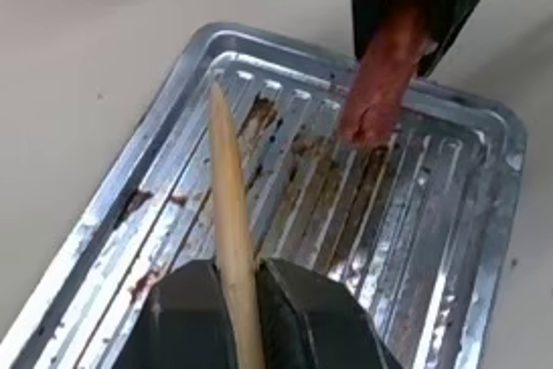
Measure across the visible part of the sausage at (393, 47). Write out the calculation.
True span: about 1.8 cm
Edges: (373, 38), (421, 59)
Span in the image = sqrt((421 - 373)^2 + (59 - 38)^2) = 52 px
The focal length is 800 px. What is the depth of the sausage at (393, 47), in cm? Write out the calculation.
Distance from the camera = focal length * true span / span in the image = 800 * 1.8 / 52 = 27.7 cm
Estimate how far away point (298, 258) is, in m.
0.28
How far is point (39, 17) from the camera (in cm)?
35.5
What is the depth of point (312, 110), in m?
0.32
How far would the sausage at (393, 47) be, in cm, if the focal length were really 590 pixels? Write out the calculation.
Distance from the camera = focal length * true span / span in the image = 590 * 1.8 / 52 = 20.4 cm
